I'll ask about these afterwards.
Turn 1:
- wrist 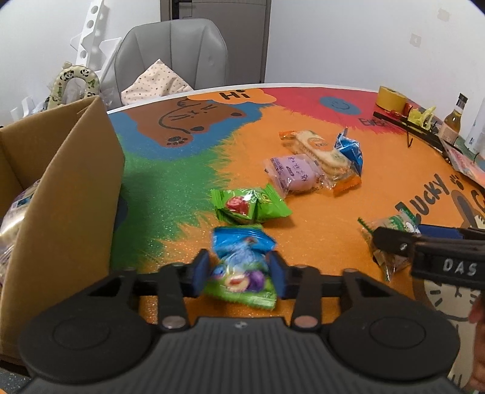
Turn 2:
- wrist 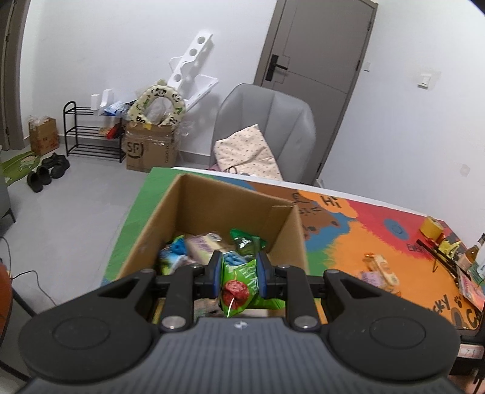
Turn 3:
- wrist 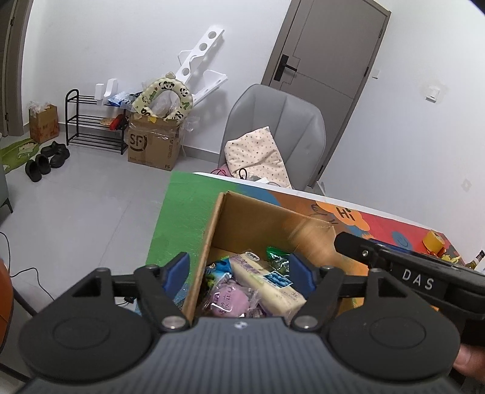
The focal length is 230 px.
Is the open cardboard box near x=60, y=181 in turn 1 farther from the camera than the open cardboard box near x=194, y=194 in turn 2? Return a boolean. false
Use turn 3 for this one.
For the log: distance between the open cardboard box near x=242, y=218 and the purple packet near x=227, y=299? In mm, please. around 116 mm
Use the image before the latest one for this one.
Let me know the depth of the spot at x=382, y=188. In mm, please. around 1274 mm
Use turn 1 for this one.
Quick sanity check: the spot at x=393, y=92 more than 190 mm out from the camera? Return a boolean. true
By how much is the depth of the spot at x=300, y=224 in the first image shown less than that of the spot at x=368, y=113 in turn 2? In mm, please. 1272 mm
